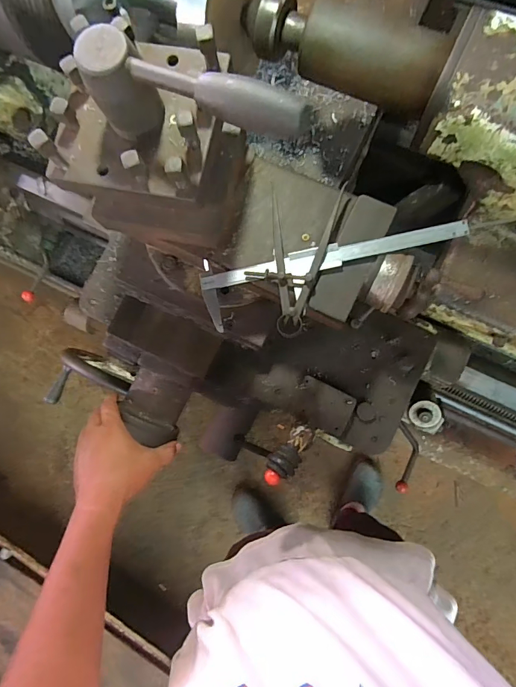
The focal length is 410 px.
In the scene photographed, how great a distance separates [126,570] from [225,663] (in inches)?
55.25

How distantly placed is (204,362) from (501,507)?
4.094ft

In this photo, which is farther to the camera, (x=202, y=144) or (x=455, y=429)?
(x=455, y=429)

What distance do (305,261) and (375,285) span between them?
0.261 ft

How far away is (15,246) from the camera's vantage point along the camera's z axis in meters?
0.95

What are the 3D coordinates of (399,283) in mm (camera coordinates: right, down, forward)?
(148, -62, 427)

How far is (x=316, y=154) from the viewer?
1.770ft

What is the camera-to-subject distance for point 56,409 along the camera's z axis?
1516 millimetres

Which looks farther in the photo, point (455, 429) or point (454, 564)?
point (455, 429)

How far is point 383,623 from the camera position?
1.138 feet

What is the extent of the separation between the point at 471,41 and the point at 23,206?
0.87 meters

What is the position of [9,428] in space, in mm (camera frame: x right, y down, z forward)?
(-954, 329, 1578)

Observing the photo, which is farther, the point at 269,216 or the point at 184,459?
the point at 184,459

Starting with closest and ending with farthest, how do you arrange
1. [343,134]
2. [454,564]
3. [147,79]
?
[147,79], [343,134], [454,564]

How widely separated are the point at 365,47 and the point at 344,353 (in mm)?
330

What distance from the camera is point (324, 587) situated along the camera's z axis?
0.41 meters

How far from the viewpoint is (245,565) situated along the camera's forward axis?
1.972 feet

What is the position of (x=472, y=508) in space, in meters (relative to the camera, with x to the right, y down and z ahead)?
(0.701, 0.538, 1.315)

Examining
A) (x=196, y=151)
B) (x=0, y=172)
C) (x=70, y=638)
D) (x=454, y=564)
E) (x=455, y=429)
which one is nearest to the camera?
(x=196, y=151)

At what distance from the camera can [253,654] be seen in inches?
13.04

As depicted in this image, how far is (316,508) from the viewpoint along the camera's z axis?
1.40 metres

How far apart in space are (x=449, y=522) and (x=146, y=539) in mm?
1095

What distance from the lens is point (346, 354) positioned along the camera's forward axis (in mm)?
546
